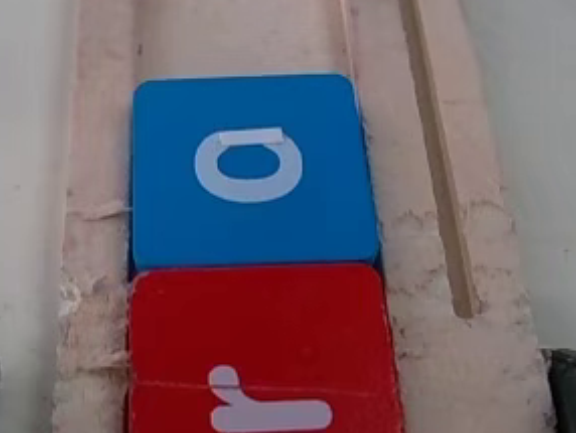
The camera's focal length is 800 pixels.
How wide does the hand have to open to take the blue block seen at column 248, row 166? About 0.031 meters across.
